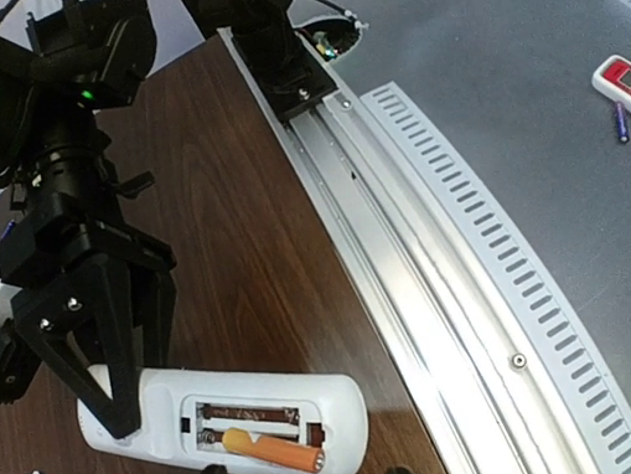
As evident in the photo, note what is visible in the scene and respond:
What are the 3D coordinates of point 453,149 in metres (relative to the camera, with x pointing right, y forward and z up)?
(0.116, 0.337, 0.075)

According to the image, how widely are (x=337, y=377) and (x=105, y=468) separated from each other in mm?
274

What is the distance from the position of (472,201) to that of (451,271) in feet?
0.199

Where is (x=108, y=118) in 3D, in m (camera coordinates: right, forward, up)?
(-0.297, 0.538, 0.176)

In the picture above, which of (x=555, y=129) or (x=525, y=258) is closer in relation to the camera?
(x=525, y=258)

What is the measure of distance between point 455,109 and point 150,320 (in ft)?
1.011

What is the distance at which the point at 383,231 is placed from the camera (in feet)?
1.059

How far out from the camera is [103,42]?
20.9 cm

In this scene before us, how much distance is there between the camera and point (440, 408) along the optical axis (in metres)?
0.250

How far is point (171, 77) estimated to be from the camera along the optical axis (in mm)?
532

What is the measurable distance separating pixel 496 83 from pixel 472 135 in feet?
0.238

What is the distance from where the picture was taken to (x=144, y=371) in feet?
0.569

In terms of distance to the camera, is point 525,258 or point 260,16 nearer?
point 525,258

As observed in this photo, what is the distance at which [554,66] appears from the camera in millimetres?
347

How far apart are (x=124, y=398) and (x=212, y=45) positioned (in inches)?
20.30

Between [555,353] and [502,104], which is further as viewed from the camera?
[502,104]

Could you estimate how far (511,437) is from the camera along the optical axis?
0.226m

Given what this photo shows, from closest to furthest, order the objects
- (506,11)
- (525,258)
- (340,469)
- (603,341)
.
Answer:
1. (340,469)
2. (603,341)
3. (525,258)
4. (506,11)

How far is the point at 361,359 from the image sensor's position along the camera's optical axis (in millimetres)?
282

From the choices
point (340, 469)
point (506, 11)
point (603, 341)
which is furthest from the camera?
point (506, 11)

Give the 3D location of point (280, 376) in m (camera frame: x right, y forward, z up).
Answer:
(-0.014, 0.163, -0.057)

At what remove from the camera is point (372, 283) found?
306 millimetres

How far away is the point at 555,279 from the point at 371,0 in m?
0.406
